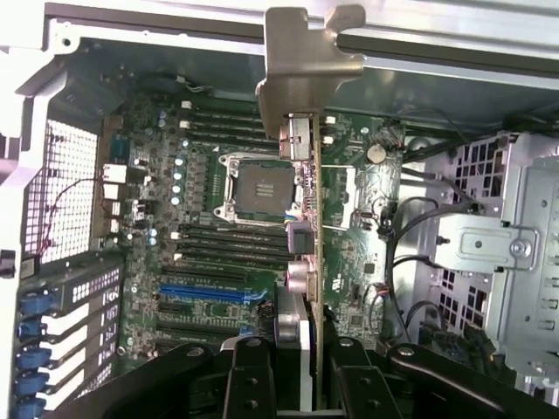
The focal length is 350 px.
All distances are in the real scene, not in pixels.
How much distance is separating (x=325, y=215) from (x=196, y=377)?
28.4cm

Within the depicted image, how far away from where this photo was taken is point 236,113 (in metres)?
0.359

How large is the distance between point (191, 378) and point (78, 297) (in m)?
0.238

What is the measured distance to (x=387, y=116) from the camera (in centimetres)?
35.7

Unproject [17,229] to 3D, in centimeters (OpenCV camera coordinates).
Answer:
(-16.7, 1.0, 21.7)

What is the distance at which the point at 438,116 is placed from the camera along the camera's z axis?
0.338 meters

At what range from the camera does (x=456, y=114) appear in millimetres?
324

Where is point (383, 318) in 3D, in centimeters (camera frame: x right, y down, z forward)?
(11.3, 11.4, 37.3)

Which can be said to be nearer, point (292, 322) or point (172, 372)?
point (172, 372)

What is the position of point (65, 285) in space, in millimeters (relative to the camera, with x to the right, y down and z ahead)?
(-166, 56, 264)

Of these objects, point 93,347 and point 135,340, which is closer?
point 93,347

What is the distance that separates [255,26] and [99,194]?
0.745 feet

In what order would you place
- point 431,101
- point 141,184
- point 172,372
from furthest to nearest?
1. point 141,184
2. point 431,101
3. point 172,372

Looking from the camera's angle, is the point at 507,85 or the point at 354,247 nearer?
the point at 507,85

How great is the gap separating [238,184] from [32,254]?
7.49 inches

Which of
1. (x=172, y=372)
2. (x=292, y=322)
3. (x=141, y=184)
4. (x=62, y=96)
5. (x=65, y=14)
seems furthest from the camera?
(x=141, y=184)

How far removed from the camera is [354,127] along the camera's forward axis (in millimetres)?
362

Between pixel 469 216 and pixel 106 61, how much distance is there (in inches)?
12.49

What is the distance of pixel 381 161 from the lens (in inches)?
14.16

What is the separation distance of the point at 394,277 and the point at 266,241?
147mm

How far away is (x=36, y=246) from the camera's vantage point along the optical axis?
0.240m

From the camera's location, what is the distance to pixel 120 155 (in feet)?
1.173

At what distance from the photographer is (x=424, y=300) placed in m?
0.385
